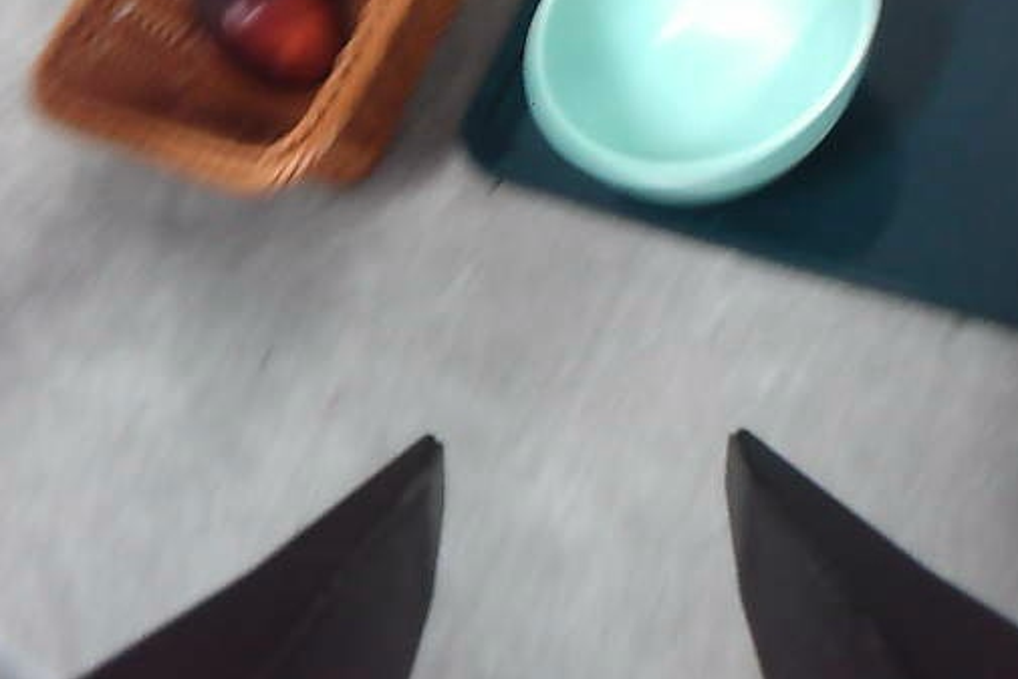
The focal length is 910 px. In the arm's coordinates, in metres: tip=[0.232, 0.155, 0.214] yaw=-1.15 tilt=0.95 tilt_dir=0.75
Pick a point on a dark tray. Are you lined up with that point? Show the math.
Dark tray: pixel (996, 178)
Where the gripper would land if it went straight down: (837, 628)
Error right in the picture ≈ 0.073 m
Error up in the picture ≈ 0.138 m
Picture right, in the arm's axes = (cos(yaw), sin(yaw)) = (cos(-1.15), sin(-1.15)) = (0.408, -0.913)
Picture up, in the arm's axes = (-sin(yaw), cos(yaw)) = (0.913, 0.408)
Move = error right × picture right + error up × picture up = 0.073 × (0.408, -0.913) + 0.138 × (0.913, 0.408) = (0.156, -0.010) m
New position = tip + move = (0.232, 0.155) + (0.156, -0.010) = (0.388, 0.145) m
Distance to move = √(0.156² + (-0.010)²) = 0.156 m
Lined up (within 0.02 m)? 0.156 ≥ 0.02, so no
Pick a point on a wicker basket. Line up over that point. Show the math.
Wicker basket: pixel (132, 75)
Where the gripper would land if it went straight down: (837, 628)
Error right in the picture ≈ -0.301 m
Error up in the picture ≈ 0.260 m
Picture right, in the arm's axes = (cos(yaw), sin(yaw)) = (cos(-1.15), sin(-1.15)) = (0.408, -0.913)
Picture up, in the arm's axes = (-sin(yaw), cos(yaw)) = (0.913, 0.408)
Move = error right × picture right + error up × picture up = -0.301 × (0.408, -0.913) + 0.260 × (0.913, 0.408) = (0.115, 0.381) m
New position = tip + move = (0.232, 0.155) + (0.115, 0.381) = (0.347, 0.536) m
Distance to move = √(0.115² + 0.381²) = 0.398 m
Lined up to begin with (within 0.02 m)? 0.398 ≥ 0.02, so no
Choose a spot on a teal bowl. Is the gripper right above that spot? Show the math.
Teal bowl: pixel (700, 37)
Where the gripper would land if it went straight down: (837, 628)
Error right in the picture ≈ -0.021 m
Error up in the picture ≈ 0.218 m
Picture right, in the arm's axes = (cos(yaw), sin(yaw)) = (cos(-1.15), sin(-1.15)) = (0.408, -0.913)
Picture up, in the arm's axes = (-sin(yaw), cos(yaw)) = (0.913, 0.408)
Move = error right × picture right + error up × picture up = -0.021 × (0.408, -0.913) + 0.218 × (0.913, 0.408) = (0.190, 0.108) m
New position = tip + move = (0.232, 0.155) + (0.190, 0.108) = (0.422, 0.263) m
Distance to move = √(0.190² + 0.108²) = 0.219 m
Lined up (within 0.02 m)? 0.219 ≥ 0.02, so no
